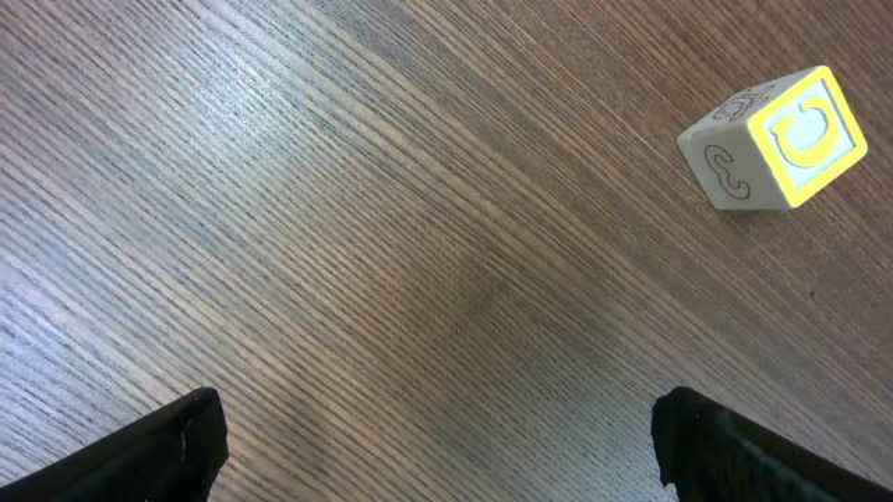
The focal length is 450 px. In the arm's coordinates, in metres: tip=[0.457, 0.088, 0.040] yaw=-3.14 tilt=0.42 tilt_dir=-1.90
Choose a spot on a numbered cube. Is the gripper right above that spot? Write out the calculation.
Numbered cube: pixel (776, 141)
Spot straight below the gripper: (421, 345)
Error right in the picture ≈ 0.097 m
Error up in the picture ≈ 0.064 m
Picture right, in the arm's axes = (cos(yaw), sin(yaw)) = (cos(-3.14), sin(-3.14)) = (-1.000, -0.002)
Picture up, in the arm's axes = (-sin(yaw), cos(yaw)) = (0.002, -1.000)
Move = error right × picture right + error up × picture up = 0.097 × (-1.000, -0.002) + 0.064 × (0.002, -1.000) = (-0.097, -0.064) m
Goal = tip + move = (0.457, 0.088) + (-0.097, -0.064) = (0.360, 0.024) m
Length of the move = √((-0.097)² + (-0.064)²) = 0.116 m
Lined up (within 0.02 m)? 0.116 ≥ 0.02, so no
